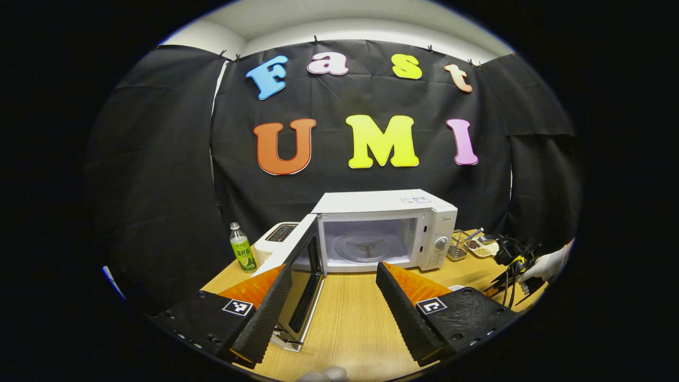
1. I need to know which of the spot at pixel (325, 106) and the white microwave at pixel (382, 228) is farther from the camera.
spot at pixel (325, 106)
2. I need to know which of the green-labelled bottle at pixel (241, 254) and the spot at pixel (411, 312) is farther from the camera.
green-labelled bottle at pixel (241, 254)
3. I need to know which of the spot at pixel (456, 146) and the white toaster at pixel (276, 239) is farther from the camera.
spot at pixel (456, 146)
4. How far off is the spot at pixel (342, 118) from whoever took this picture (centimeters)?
71.7
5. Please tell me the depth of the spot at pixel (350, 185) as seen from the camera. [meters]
0.768
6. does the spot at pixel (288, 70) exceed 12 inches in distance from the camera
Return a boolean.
True
